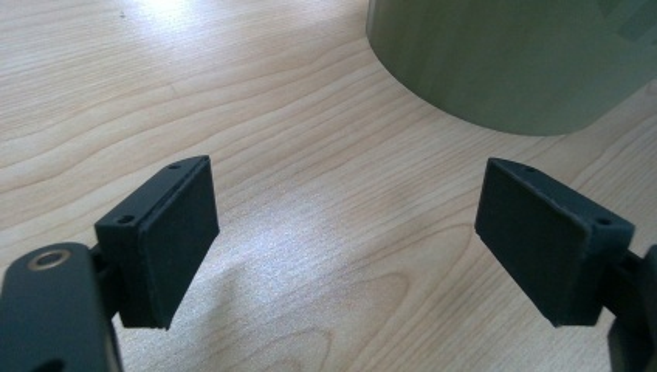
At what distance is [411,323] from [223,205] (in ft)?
0.279

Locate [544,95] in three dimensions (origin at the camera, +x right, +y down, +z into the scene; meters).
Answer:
(0.100, -0.042, 0.155)

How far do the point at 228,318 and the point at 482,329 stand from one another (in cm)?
9.1

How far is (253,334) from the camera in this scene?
112 mm

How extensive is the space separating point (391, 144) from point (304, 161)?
0.145 feet

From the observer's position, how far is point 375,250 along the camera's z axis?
0.134 meters

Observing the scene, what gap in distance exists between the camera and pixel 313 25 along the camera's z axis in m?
0.213

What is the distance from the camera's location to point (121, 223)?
6.6 cm

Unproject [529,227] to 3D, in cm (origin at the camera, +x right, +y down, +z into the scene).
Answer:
(5.0, 1.0, 8.4)

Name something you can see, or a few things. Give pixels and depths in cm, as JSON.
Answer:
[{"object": "bucket wall", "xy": [502, 62], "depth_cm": 14.7}]

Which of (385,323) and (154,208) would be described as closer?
(154,208)

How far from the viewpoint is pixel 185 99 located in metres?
0.166

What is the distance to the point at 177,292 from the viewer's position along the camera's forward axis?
79 millimetres

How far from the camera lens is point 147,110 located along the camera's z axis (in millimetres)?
159

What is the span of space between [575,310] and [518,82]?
0.114 m

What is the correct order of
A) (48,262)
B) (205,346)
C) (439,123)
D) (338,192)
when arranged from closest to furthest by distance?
1. (48,262)
2. (205,346)
3. (338,192)
4. (439,123)

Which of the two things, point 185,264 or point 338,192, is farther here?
point 338,192

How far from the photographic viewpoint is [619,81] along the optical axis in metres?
0.149
